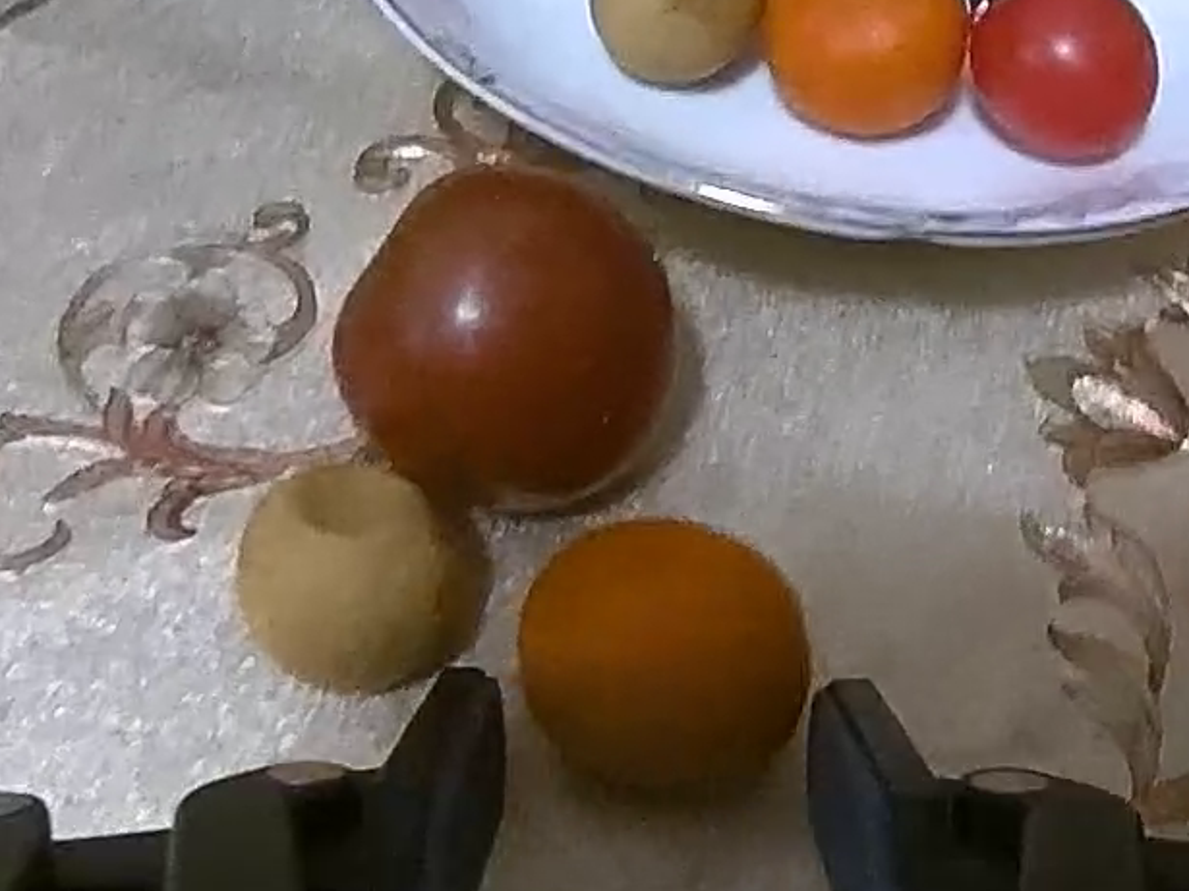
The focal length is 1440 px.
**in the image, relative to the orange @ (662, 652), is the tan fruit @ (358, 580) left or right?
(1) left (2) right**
(1) left

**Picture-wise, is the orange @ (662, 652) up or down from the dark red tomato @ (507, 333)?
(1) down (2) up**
(1) down

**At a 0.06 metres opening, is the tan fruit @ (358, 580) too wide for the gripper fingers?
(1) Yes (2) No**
(2) No

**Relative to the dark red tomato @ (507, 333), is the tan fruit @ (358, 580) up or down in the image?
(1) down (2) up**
(1) down

